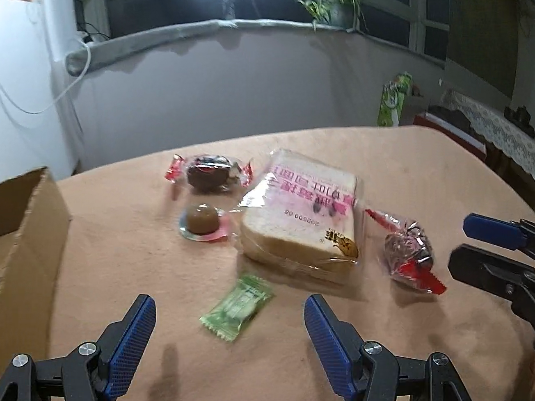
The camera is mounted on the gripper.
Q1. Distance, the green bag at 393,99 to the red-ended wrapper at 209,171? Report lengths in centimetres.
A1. I'd say 91.6 centimetres.

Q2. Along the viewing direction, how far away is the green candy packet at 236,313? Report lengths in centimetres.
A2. The green candy packet at 236,313 sits about 14.6 centimetres away.

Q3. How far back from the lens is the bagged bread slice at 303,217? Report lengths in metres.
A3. About 0.157 metres from the camera.

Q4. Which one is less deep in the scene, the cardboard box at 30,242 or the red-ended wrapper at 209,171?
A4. Pretty sure it's the cardboard box.

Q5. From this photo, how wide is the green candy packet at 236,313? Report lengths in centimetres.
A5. About 2.1 centimetres across.

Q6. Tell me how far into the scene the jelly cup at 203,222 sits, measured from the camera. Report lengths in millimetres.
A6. Close to 199 millimetres.

